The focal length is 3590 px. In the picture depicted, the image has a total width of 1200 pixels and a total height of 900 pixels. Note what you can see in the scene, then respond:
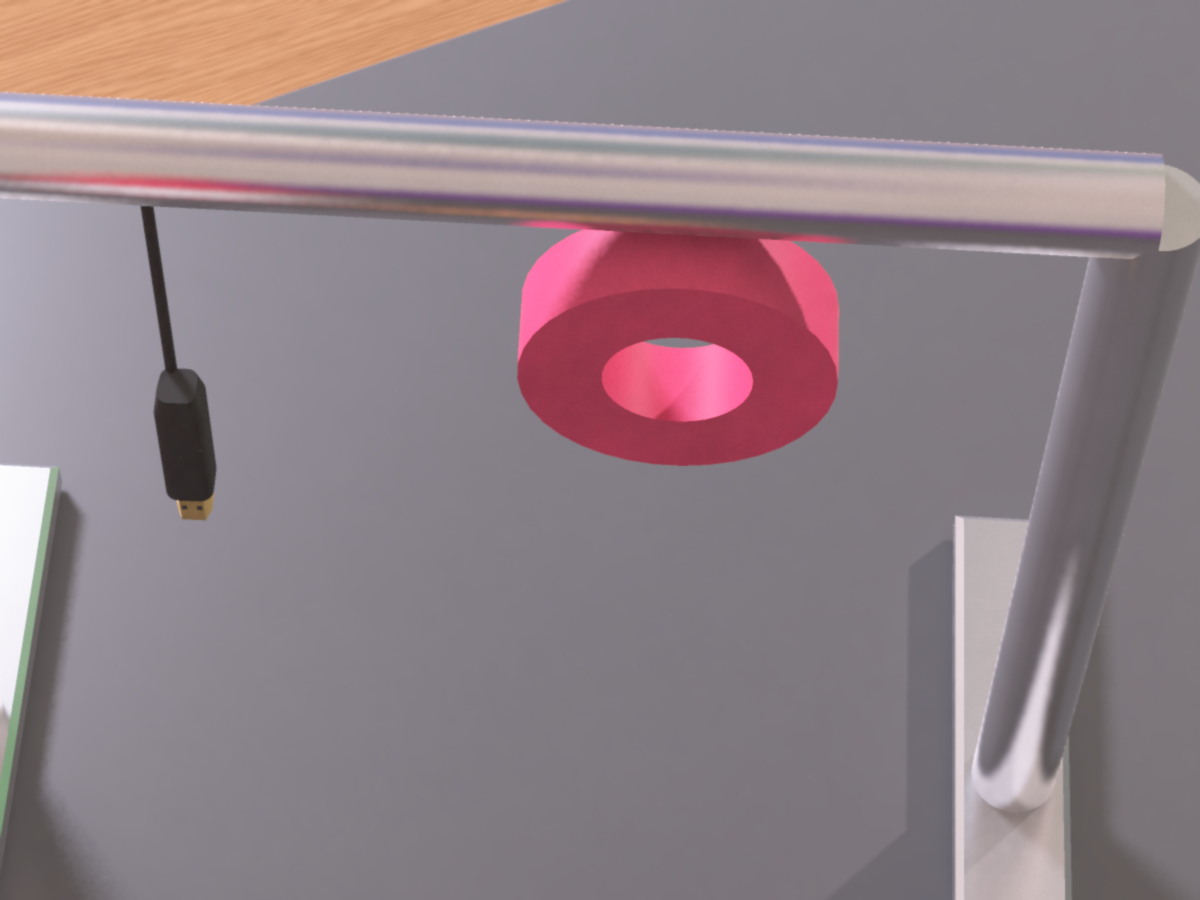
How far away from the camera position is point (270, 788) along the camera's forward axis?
0.950 m

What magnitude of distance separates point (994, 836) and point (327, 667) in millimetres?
185

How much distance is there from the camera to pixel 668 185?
0.720 metres

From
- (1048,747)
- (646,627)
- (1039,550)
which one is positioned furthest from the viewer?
(646,627)

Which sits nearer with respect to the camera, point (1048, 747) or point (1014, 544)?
point (1048, 747)

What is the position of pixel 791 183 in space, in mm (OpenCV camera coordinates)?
(38, -53, 719)

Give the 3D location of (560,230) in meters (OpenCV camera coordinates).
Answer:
(-0.012, -0.064, 1.048)

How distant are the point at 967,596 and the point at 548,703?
117mm

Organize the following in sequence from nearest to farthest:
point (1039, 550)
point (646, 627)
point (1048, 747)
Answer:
point (1039, 550) → point (1048, 747) → point (646, 627)

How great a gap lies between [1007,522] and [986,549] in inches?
0.42

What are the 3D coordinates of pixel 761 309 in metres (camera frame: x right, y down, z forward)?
(0.033, -0.029, 0.734)

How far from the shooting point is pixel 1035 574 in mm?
841

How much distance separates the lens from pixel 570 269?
743mm

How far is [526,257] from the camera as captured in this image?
1043mm

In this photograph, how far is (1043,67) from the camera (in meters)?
1.084

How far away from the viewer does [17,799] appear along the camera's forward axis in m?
0.947

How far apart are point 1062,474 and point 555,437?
0.238 metres

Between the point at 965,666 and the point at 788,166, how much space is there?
0.273m

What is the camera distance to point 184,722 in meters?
0.960

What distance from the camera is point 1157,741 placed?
0.962 meters
